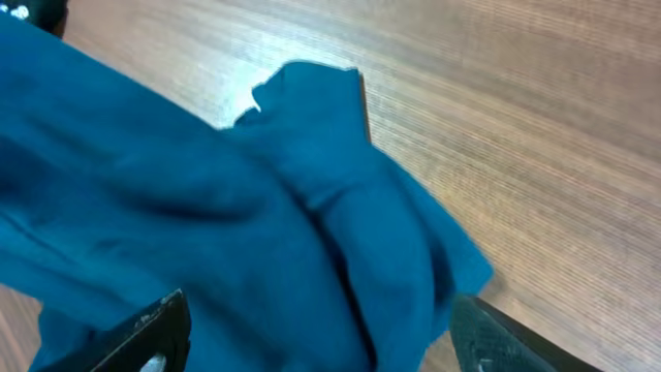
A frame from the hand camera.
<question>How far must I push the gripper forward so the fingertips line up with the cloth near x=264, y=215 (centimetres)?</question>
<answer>12.7 cm</answer>
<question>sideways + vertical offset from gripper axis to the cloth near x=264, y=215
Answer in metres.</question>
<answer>left by 0.043 m, down by 0.042 m</answer>
